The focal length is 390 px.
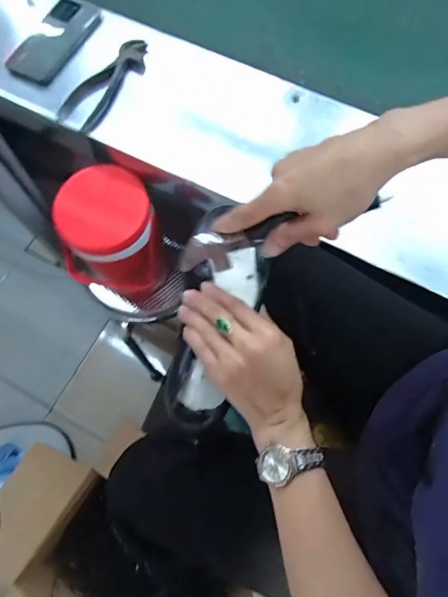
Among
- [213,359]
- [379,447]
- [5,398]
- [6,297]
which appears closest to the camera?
[213,359]

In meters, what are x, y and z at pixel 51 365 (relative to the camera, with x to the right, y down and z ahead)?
(-0.562, 0.219, 1.281)

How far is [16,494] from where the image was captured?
0.800 metres

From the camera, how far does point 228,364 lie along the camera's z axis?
323 millimetres

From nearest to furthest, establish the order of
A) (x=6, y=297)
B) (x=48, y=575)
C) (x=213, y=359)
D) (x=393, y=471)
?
(x=213, y=359) → (x=393, y=471) → (x=48, y=575) → (x=6, y=297)

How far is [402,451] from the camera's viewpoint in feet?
1.268

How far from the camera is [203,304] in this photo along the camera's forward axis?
36.9 centimetres

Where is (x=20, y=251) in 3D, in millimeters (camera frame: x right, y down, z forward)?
(-741, -172, 1430)

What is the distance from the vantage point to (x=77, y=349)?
130.1cm

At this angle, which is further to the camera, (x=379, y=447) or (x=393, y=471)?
(x=379, y=447)

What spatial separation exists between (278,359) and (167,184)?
1.272 ft

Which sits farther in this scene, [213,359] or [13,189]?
[13,189]

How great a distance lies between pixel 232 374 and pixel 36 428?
1.067 metres

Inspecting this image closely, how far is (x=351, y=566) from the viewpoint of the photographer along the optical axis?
0.281 metres

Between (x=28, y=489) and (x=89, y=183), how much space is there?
2.111 ft

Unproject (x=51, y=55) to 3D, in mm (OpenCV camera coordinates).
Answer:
(-274, -387, 625)

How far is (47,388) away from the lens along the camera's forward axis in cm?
124.0

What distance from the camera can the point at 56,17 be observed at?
24.55 inches

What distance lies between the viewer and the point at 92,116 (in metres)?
0.602

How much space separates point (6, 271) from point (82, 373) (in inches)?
19.13

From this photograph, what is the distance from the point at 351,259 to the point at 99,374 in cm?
98.5

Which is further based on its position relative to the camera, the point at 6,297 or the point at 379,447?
the point at 6,297

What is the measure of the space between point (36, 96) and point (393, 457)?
69.4cm
